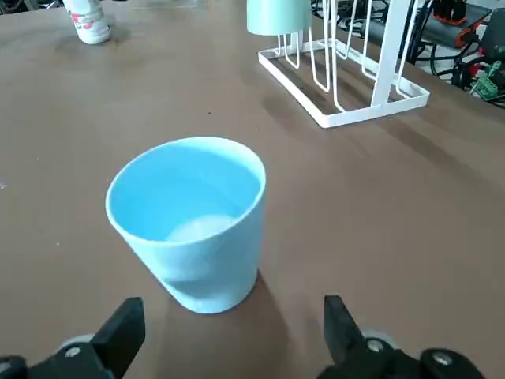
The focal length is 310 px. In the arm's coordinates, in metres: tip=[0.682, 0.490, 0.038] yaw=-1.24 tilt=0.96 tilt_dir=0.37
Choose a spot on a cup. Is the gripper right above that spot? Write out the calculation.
Cup: pixel (190, 226)
Where the gripper would land: (236, 297)
Gap right in the image ≈ -0.033 m
Gap up in the image ≈ 0.055 m
Image right, in the arm's axes = (cos(yaw), sin(yaw)) = (cos(-1.24), sin(-1.24)) = (0.325, -0.946)
Image up, in the arm's axes = (-sin(yaw), cos(yaw)) = (0.946, 0.325)
Move = gap right × image right + gap up × image up = -0.033 × (0.325, -0.946) + 0.055 × (0.946, 0.325) = (0.041, 0.049) m
Goal = tip + move = (0.682, 0.490) + (0.041, 0.049) = (0.723, 0.539) m
Length of the move = √(0.041² + 0.049²) = 0.064 m
Lined up (within 0.02 m)? 0.064 ≥ 0.02, so no
